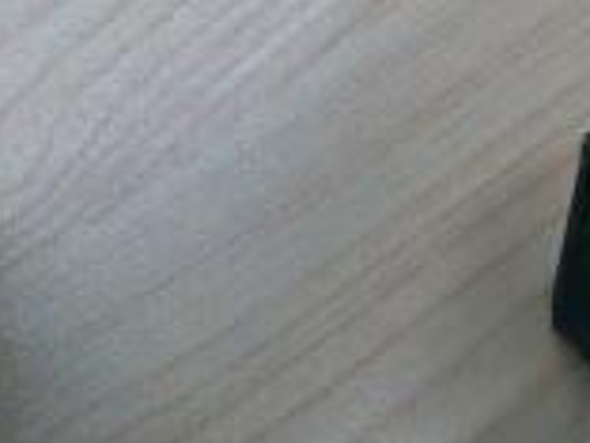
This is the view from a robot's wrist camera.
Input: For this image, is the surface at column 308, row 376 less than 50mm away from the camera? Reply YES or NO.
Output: NO
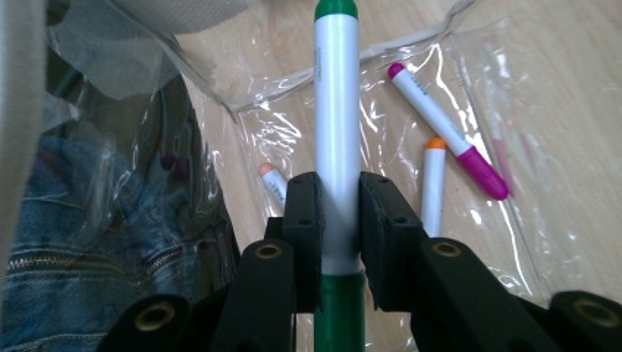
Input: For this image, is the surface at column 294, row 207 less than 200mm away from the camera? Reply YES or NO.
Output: YES
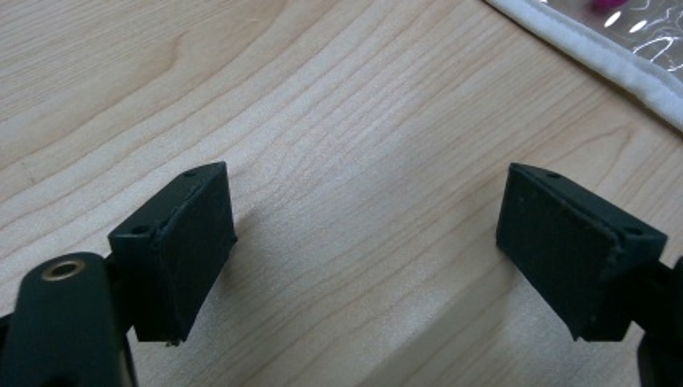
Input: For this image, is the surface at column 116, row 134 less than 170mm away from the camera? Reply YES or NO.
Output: YES
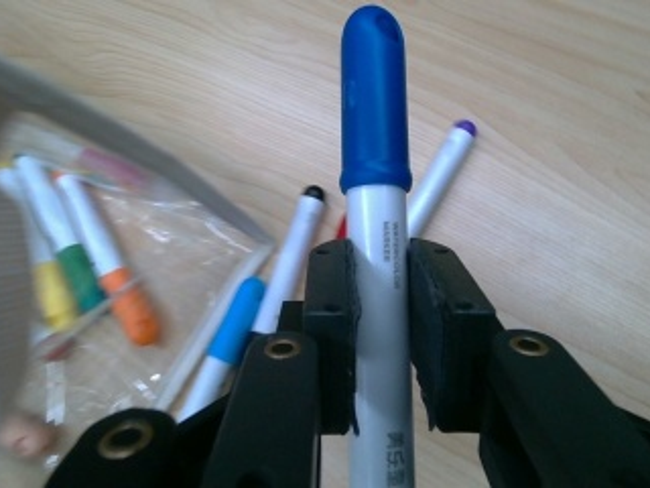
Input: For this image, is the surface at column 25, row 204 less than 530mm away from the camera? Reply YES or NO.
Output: YES
